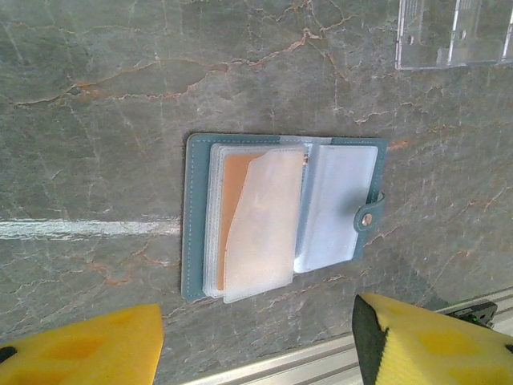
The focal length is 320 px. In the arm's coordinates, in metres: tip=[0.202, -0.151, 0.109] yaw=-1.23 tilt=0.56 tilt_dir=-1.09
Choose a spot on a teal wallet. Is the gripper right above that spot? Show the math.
Teal wallet: pixel (193, 217)
Where the gripper would land: (161, 201)
Gap right in the image ≈ 0.017 m
Gap up in the image ≈ -0.013 m
Image right, in the arm's axes = (cos(yaw), sin(yaw)) = (cos(-1.23), sin(-1.23)) = (0.334, -0.942)
Image up, in the arm's axes = (-sin(yaw), cos(yaw)) = (0.942, 0.334)
Move = gap right · image right + gap up · image up = 0.017 · (0.334, -0.942) + (-0.013) · (0.942, 0.334) = (-0.007, -0.020) m
New position = tip + move = (0.202, -0.151) + (-0.007, -0.020) = (0.195, -0.171) m
Distance to move = √((-0.007)² + (-0.020)²) = 0.021 m
Lined up (within 0.02 m)? 0.021 ≥ 0.02, so no
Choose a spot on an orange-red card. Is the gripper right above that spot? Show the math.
Orange-red card: pixel (236, 193)
Where the gripper would land: (161, 201)
Gap right in the image ≈ 0.040 m
Gap up in the image ≈ 0.001 m
Image right, in the arm's axes = (cos(yaw), sin(yaw)) = (cos(-1.23), sin(-1.23)) = (0.334, -0.942)
Image up, in the arm's axes = (-sin(yaw), cos(yaw)) = (0.942, 0.334)
Move = gap right · image right + gap up · image up = 0.040 · (0.334, -0.942) + 0.001 · (0.942, 0.334) = (0.014, -0.037) m
New position = tip + move = (0.202, -0.151) + (0.014, -0.037) = (0.216, -0.188) m
Distance to move = √(0.014² + (-0.037)²) = 0.040 m
Lined up (within 0.02 m)? 0.040 ≥ 0.02, so no
